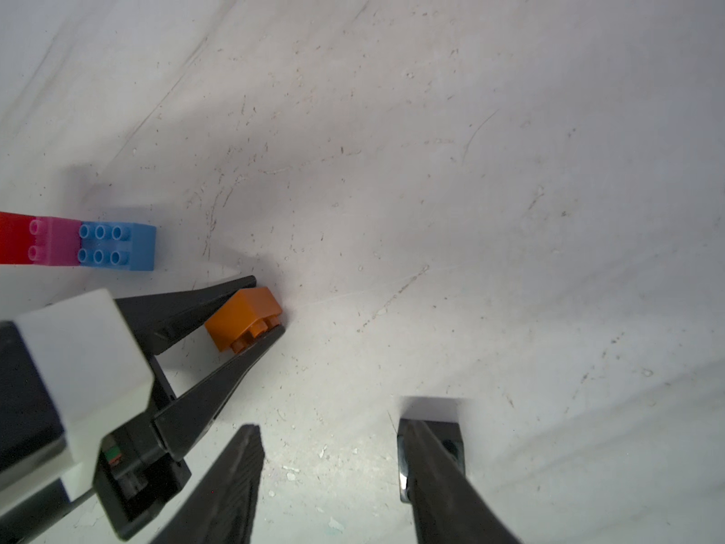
Prompt: How distant is the pink brick at 55,248 from the gripper fingertips?
Response: 22.9 centimeters.

